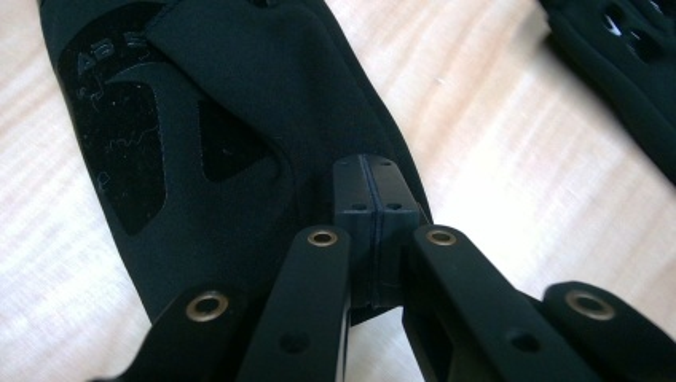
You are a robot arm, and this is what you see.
- deeper object, point (233, 236) vs point (636, 34): point (636, 34)
- range point (601, 166) to point (340, 144): 4.2 inches
- point (340, 144) vs point (638, 118) nearer: point (340, 144)
- point (587, 255) range from camera: 4.9 inches
- dist point (233, 236) to point (636, 34): 6.8 inches
- camera depth of point (56, 107): 4.6 inches
